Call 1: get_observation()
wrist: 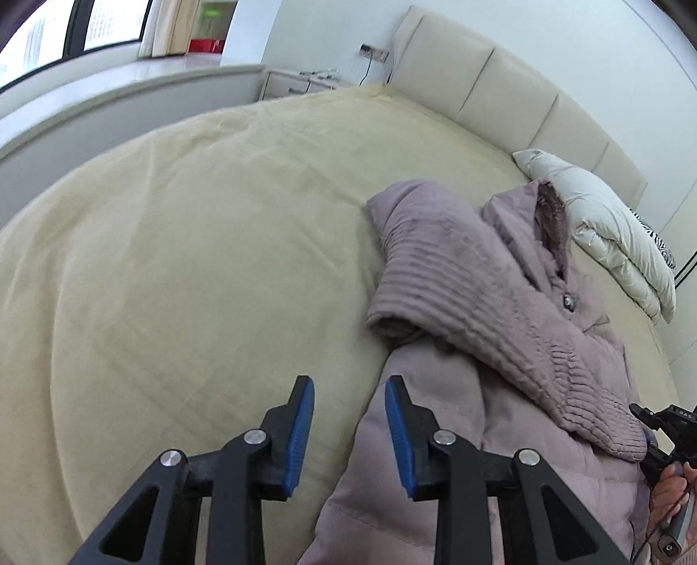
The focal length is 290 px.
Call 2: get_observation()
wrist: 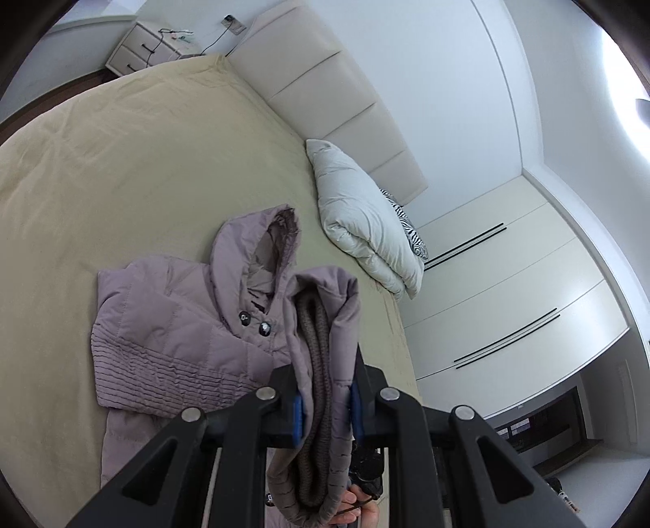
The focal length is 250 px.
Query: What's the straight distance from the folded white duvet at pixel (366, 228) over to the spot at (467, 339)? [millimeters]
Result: Best guess: 1453 mm.
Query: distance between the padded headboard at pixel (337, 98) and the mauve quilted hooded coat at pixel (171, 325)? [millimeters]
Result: Estimated: 1680 mm.
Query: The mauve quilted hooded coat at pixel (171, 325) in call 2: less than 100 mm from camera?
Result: no
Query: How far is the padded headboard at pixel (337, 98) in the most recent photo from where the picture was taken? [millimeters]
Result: Looks like 1342 mm.
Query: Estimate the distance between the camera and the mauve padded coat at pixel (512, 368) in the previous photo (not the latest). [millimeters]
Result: I'd say 148 mm.
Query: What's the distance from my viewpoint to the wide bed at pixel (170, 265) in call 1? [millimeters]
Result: Around 179 mm.
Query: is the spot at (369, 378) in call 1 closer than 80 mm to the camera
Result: no
